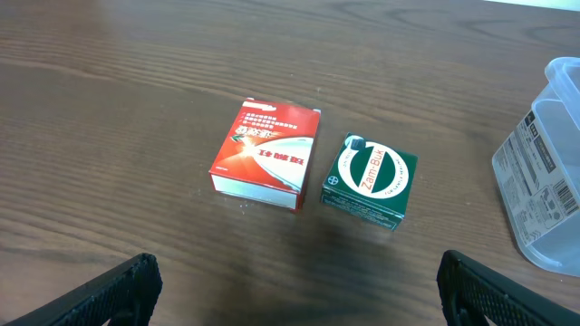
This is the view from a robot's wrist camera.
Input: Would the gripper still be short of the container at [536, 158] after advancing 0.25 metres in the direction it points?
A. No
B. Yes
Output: A. No
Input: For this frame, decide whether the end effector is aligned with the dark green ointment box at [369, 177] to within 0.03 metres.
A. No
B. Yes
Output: A. No
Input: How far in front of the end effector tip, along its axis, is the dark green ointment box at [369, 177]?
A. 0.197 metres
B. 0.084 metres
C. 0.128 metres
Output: C. 0.128 metres
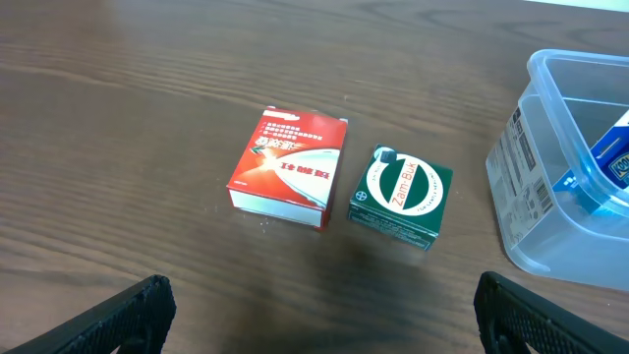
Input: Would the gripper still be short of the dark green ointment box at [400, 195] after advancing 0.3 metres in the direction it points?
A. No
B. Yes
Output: A. No
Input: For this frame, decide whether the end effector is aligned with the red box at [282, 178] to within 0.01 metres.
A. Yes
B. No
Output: B. No
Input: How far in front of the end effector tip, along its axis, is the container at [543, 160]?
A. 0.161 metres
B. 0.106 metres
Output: B. 0.106 metres
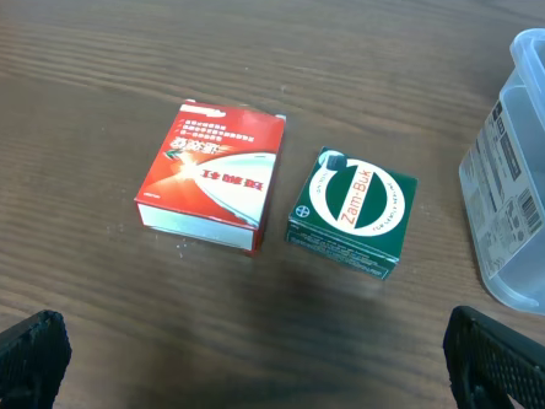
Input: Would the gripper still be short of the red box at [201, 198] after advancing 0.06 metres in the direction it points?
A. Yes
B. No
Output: A. Yes
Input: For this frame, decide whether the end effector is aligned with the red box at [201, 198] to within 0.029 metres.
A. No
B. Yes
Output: A. No
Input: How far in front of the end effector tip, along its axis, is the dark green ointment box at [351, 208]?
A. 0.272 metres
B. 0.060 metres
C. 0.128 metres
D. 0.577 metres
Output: C. 0.128 metres
